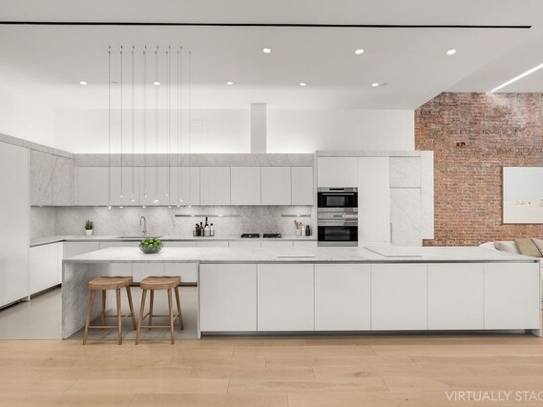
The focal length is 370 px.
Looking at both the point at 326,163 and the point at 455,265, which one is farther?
the point at 326,163

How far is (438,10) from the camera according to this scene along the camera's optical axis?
3.52 m

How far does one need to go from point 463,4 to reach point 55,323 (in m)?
5.52

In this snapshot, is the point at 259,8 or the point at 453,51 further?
the point at 453,51

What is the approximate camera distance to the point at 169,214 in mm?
6986

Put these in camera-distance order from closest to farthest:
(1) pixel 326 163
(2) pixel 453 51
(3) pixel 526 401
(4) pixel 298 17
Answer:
(3) pixel 526 401
(4) pixel 298 17
(2) pixel 453 51
(1) pixel 326 163

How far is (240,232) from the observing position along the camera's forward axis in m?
7.01

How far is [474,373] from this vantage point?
119 inches

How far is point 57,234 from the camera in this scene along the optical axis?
273 inches

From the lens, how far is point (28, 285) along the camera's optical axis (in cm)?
538

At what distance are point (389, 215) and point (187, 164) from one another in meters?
3.74

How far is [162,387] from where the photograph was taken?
2790 millimetres

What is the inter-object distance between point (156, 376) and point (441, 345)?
268 centimetres

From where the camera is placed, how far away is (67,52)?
443 cm

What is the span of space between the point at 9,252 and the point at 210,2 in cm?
419

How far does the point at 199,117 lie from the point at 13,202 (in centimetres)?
340

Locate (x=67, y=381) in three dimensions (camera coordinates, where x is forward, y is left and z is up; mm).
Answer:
(2878, 1604, -1401)

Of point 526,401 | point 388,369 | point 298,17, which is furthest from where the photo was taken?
point 298,17

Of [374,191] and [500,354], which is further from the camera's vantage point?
[374,191]

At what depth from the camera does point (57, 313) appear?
4.80 meters

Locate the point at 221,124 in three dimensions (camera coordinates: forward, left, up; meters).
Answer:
(7.08, 0.96, 1.53)

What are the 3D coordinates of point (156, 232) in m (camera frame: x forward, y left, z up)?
(6.98, 2.20, -0.54)

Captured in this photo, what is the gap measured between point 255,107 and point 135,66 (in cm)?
234
